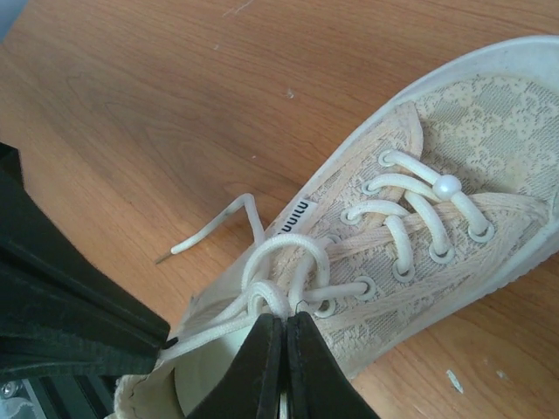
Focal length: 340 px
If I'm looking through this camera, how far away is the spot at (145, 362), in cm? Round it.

Maybe 10 cm.

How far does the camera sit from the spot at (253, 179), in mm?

I'd say 233 mm.

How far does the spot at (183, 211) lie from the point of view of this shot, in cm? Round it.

About 25 cm.

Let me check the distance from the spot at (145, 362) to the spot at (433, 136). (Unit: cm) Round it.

It comes to 15 cm.

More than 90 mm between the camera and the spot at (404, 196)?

Yes.

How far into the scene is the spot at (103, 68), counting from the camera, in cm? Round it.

34 cm, roughly.

